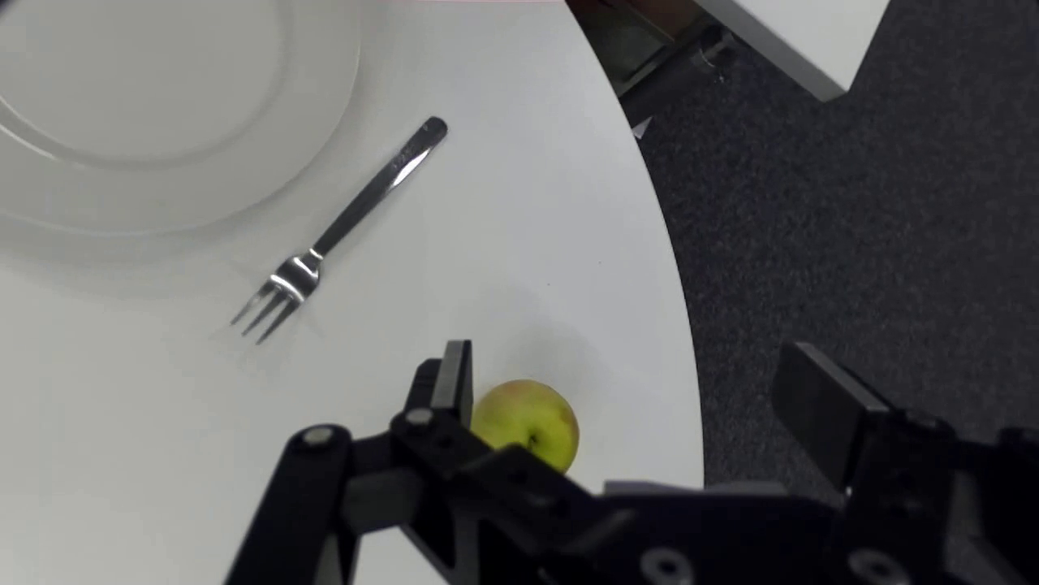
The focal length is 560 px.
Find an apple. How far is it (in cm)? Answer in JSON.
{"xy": [521, 415], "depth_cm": 33.3}
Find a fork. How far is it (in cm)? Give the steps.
Location: (294, 281)
Opposite edges: (242, 333), (446, 128)
Size in the image = √((446 - 242)² + (333 - 128)²) = 289 px
Physical size ≈ 18.7 cm
Depth = focal length · physical size / size in the image = 560 · 18.7 / 289 = 36.2 cm
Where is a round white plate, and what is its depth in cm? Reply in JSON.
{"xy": [174, 98], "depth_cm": 32.8}
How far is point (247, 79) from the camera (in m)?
0.339
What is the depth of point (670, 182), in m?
1.236
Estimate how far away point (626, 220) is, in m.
0.418
